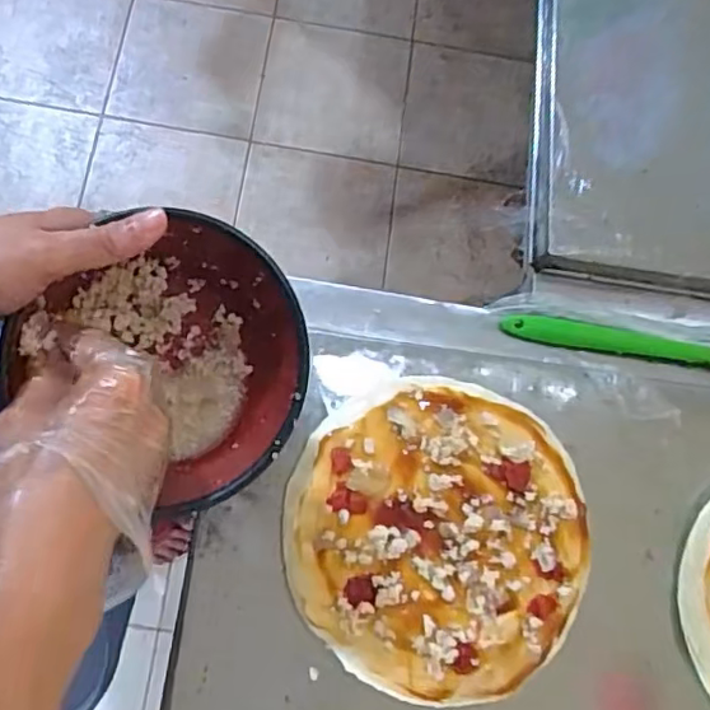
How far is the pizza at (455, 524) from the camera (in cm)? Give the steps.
Opposite edges: (436, 380), (436, 707)
Real size: about 21.6 cm
Size in the image = 707 - 380 = 327 px
Focal length: about 710 px
Distance from the camera = focal length * real size / size in the image = 710 * 21.6 / 327 = 46.9 cm
